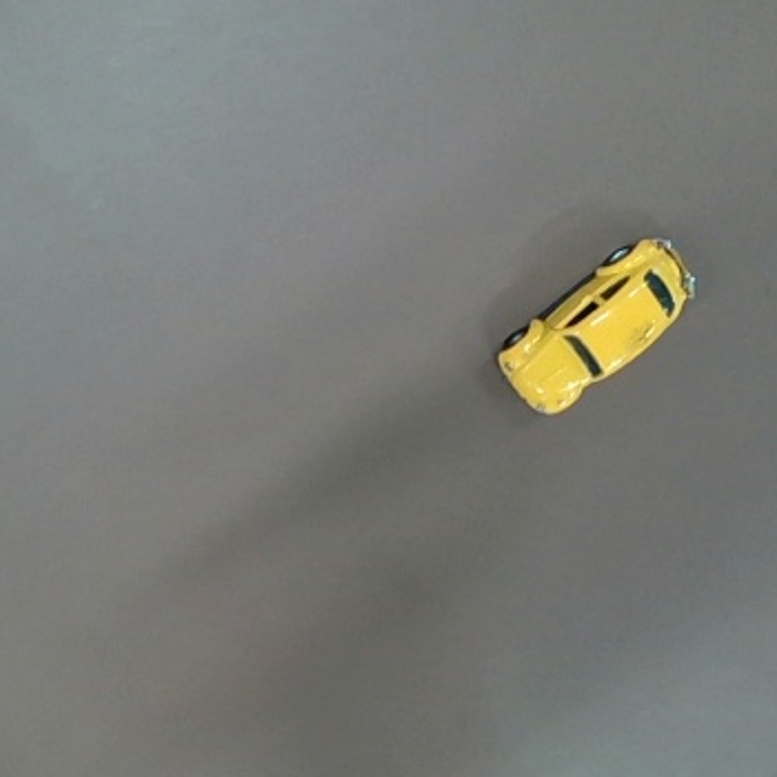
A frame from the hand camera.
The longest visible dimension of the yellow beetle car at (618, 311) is 10.8 centimetres.
